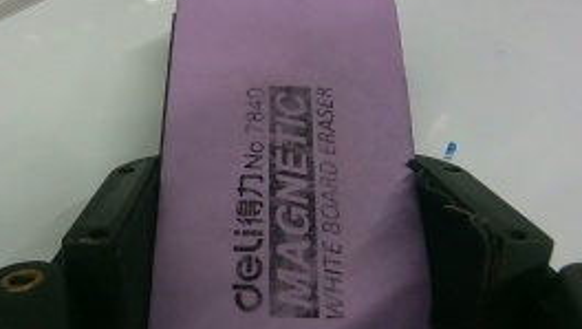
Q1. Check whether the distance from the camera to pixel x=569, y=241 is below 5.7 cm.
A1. No.

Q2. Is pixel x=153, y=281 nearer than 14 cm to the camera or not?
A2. Yes.

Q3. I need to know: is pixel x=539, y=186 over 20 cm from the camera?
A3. No.

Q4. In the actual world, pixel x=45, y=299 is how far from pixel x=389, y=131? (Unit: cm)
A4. Around 6.6 cm.

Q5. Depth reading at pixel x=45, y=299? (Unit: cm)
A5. Around 5.6 cm.

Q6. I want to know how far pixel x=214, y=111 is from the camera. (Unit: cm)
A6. Around 9.1 cm.

